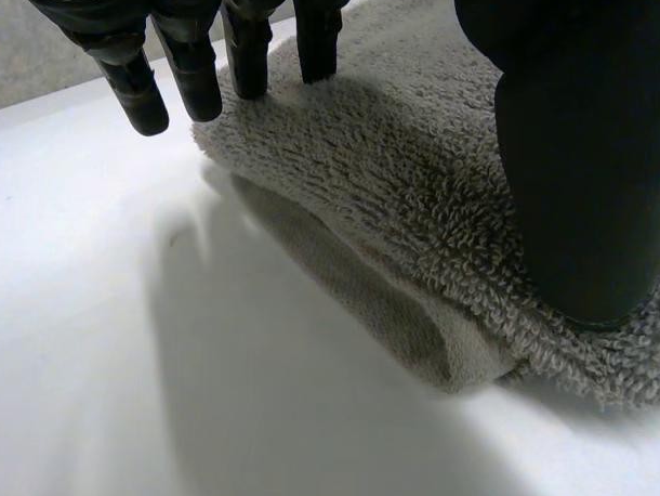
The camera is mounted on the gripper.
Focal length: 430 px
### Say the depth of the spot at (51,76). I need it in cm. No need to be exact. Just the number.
55

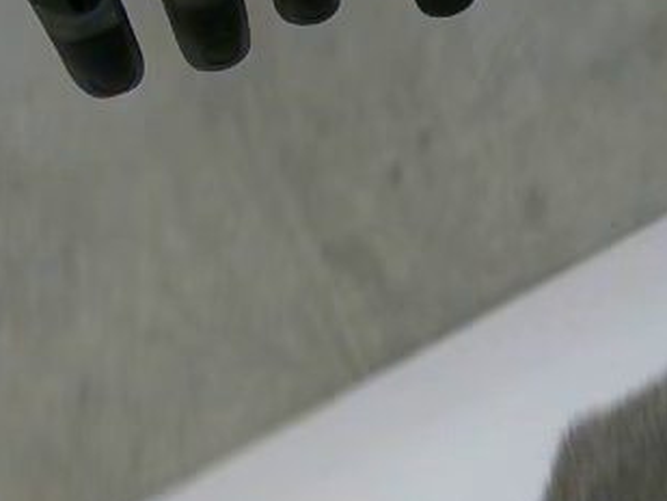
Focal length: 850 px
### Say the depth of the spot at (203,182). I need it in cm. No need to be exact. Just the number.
70

